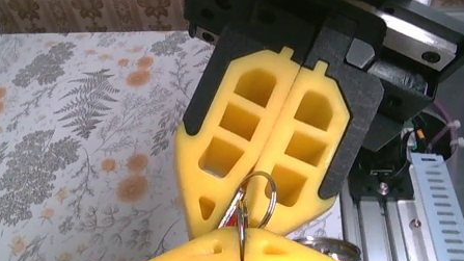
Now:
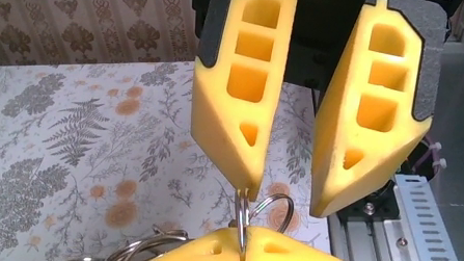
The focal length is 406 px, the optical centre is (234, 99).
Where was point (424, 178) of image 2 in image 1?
[440, 157]
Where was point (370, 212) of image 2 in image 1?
[383, 192]
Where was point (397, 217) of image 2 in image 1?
[411, 198]
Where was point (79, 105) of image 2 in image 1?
[89, 75]
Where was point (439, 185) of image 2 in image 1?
[456, 165]
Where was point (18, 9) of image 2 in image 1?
out of view
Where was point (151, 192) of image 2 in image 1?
[162, 167]
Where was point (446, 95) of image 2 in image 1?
out of view
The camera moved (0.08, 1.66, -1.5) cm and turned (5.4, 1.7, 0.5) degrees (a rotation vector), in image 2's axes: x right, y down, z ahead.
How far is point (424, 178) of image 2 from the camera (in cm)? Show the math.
In image 1: (440, 157)
Lens distortion: small
With the camera's turn undone = (440, 157) rotated by (-5.4, -1.7, -0.5) degrees = (429, 194)
Disparity in y = 194 - 178 = 16 px
Pixels from centre = 194 - 99 = 95 px
Depth = (focal length * move down - pixels from centre * move ahead) / disparity = (406 * 1.66 - 95 * (-1.5)) / 16 = (673.96 - (-142.5)) / 16 = 816.46 / 16 = 51.0 cm
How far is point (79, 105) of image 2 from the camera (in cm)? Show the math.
In image 1: (89, 75)
Lens distortion: small
With the camera's turn undone = (89, 75) rotated by (-5.4, -1.7, -0.5) degrees = (75, 115)
Disparity in y = 115 - 105 = 10 px
Pixels from centre = 115 - 99 = 16 px
Depth = (focal length * move down - pixels from centre * move ahead) / disparity = (406 * 1.66 - 16 * (-1.5)) / 10 = (673.96 - (-24)) / 10 = 697.96 / 10 = 69.8 cm
